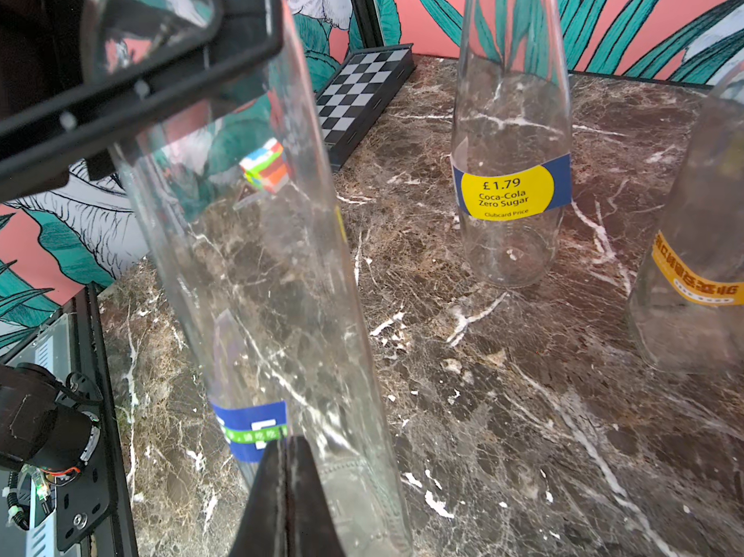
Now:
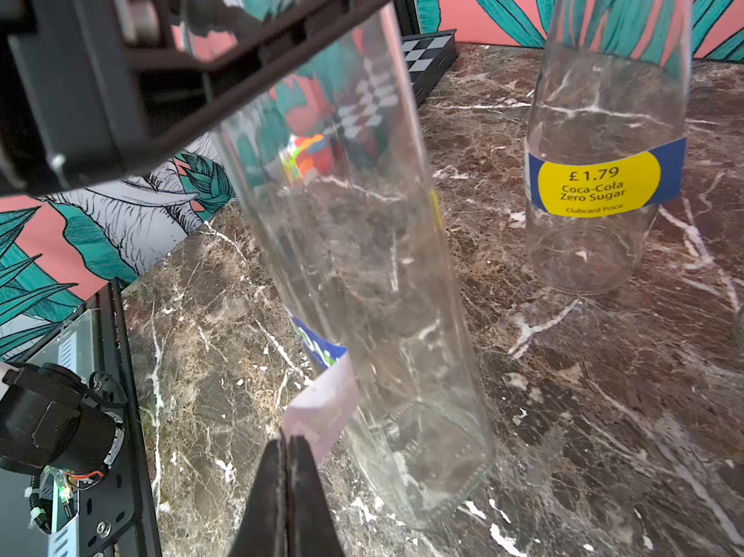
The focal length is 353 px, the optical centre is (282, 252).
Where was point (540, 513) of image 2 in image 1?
[466, 478]
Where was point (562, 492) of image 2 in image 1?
[484, 460]
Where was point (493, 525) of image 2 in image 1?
[428, 492]
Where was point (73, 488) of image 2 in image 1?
[50, 485]
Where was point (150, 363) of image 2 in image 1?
[126, 363]
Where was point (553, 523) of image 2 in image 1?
[476, 486]
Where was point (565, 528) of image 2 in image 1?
[485, 490]
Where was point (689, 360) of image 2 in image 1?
[590, 342]
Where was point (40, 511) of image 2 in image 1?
[18, 509]
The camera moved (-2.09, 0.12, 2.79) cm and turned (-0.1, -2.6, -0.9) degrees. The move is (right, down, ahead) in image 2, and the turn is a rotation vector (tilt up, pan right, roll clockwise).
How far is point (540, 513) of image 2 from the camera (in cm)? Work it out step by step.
Match in image 1: (466, 478)
Lens distortion: small, but non-square pixels can throw off triangulation
Depth by eye ≈ 22.6 cm
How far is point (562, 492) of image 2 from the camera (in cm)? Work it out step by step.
Match in image 1: (484, 460)
Lens distortion: small, but non-square pixels can throw off triangulation
Depth by eye ≈ 22.7 cm
